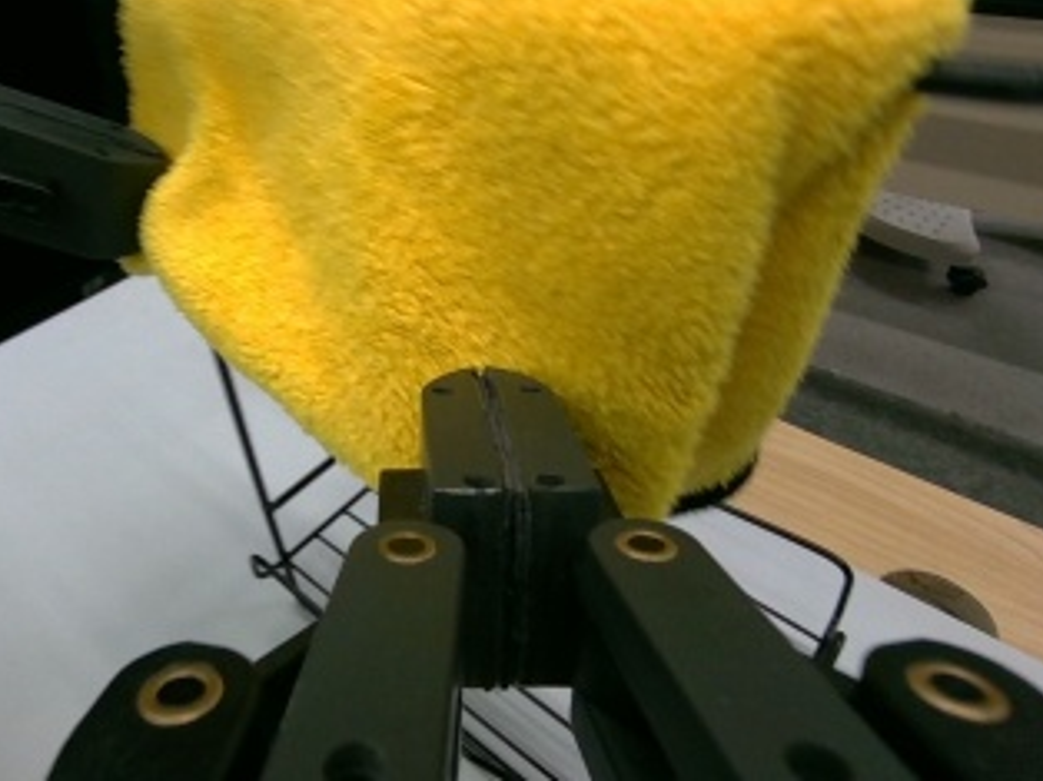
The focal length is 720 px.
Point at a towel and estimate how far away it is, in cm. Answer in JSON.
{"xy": [533, 177], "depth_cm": 11.1}
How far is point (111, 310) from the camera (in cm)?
54.6
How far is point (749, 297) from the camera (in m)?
0.104
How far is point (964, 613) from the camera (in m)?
0.329
